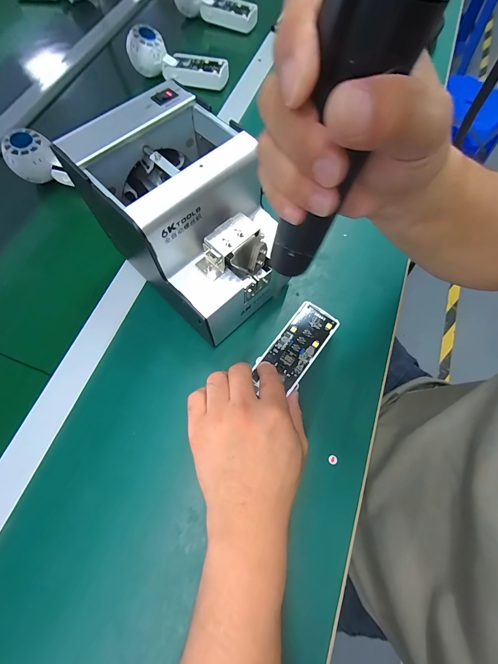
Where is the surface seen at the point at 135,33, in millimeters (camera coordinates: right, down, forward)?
(-181, -474, 458)

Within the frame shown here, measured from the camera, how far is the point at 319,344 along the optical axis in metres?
0.298

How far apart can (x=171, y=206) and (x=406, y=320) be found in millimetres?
1079

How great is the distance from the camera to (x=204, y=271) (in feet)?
0.869

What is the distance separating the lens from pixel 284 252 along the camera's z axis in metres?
0.196

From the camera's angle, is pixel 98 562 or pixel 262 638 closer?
pixel 262 638

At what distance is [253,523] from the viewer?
0.191 meters

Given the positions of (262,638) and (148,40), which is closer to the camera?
(262,638)

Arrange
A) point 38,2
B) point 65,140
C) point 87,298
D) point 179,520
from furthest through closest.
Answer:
point 38,2 → point 87,298 → point 179,520 → point 65,140

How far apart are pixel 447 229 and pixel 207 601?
0.966 feet

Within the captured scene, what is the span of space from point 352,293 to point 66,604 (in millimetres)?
404

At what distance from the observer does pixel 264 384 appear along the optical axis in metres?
0.238

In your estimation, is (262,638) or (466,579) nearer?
(262,638)

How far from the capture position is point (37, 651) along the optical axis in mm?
226

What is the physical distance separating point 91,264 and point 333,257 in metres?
0.343

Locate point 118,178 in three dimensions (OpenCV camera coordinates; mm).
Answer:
(-116, -136, 257)

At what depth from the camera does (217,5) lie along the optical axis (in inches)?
21.73

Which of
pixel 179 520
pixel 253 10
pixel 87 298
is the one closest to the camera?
pixel 179 520

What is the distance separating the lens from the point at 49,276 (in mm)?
397

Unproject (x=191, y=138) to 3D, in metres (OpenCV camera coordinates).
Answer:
(-0.056, -0.188, 0.280)

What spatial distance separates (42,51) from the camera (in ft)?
2.324

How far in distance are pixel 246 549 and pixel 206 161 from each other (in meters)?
0.276

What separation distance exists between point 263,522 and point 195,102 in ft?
1.115
